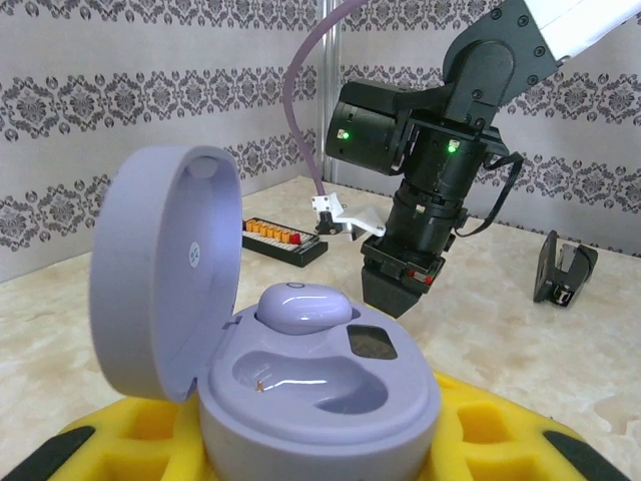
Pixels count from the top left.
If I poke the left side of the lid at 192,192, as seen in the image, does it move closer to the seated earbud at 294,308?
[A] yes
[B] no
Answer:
A
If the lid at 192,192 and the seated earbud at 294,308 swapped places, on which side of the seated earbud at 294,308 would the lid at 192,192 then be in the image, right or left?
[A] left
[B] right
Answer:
B
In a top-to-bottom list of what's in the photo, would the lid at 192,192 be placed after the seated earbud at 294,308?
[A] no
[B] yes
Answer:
A
